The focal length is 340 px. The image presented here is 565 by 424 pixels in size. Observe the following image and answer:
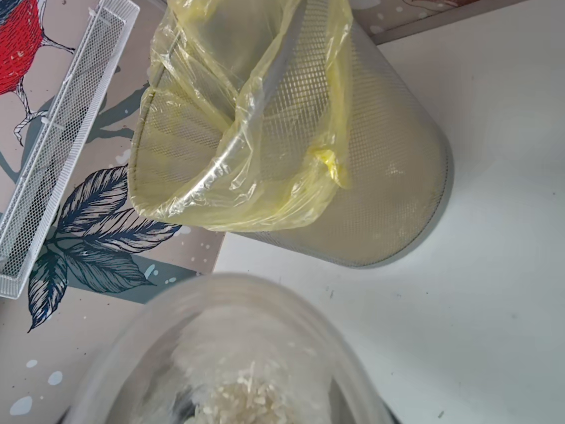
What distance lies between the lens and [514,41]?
404 mm

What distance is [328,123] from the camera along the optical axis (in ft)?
0.794

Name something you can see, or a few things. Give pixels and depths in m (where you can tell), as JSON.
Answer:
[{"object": "mesh bin", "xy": [389, 179]}, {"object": "yellow bag", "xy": [249, 44], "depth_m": 0.381}]

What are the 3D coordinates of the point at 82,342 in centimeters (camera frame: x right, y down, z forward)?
(-37.5, 22.8, 59.5)

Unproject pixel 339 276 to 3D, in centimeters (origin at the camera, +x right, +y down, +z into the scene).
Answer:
(7.0, 7.8, 47.0)

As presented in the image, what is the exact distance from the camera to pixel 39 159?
1.549 ft

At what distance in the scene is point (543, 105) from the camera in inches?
14.50

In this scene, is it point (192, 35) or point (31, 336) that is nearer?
point (192, 35)

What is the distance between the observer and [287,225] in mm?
275

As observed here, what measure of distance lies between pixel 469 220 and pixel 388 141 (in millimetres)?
133

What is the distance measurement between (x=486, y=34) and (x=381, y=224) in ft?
0.840

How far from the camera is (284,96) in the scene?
210mm

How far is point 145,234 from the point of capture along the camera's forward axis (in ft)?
2.128

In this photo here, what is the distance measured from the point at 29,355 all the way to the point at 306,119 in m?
0.622

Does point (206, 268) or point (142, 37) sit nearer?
point (142, 37)

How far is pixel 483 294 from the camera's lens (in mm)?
356

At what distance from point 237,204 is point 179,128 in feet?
0.750

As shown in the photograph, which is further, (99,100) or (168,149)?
(99,100)
